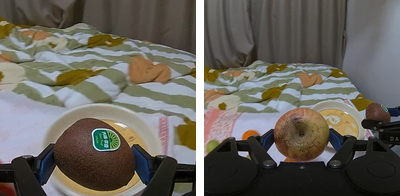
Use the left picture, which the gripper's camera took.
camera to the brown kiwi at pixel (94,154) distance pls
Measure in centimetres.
11.3
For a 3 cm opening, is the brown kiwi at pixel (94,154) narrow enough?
Nope.
